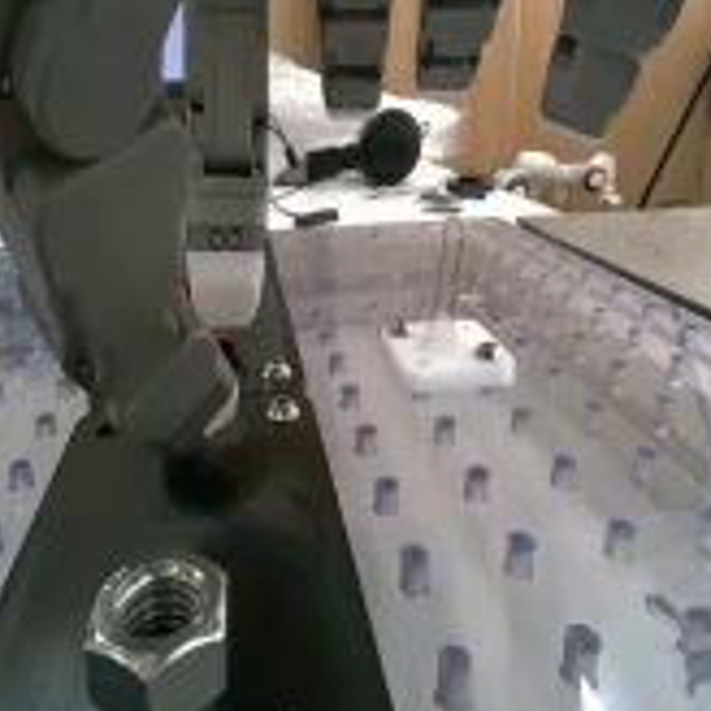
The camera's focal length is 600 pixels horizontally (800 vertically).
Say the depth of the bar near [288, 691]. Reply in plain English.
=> In this image, the depth of the bar near [288, 691] is roughly 0.095 m.
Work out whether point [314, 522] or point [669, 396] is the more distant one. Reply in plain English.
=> Looking at point [314, 522] and point [669, 396], the one further back is point [669, 396].
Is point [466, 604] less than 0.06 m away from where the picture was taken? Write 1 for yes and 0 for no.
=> 0
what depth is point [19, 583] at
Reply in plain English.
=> The estimated depth of point [19, 583] from the camera is 0.111 m.
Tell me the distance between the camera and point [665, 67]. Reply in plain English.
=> From the viewpoint of this photo, point [665, 67] is 2.767 m away.
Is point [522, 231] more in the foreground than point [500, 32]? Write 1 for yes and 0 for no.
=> 1
